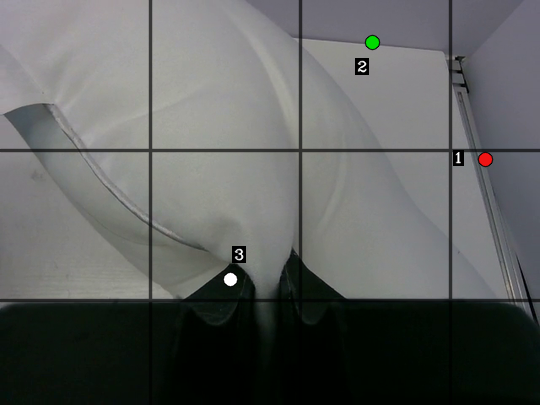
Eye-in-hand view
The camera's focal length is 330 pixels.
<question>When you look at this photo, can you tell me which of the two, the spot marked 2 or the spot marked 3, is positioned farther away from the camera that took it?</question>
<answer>spot marked 2</answer>
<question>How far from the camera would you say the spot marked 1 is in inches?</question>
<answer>20.9</answer>
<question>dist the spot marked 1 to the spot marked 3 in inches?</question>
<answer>22.5</answer>
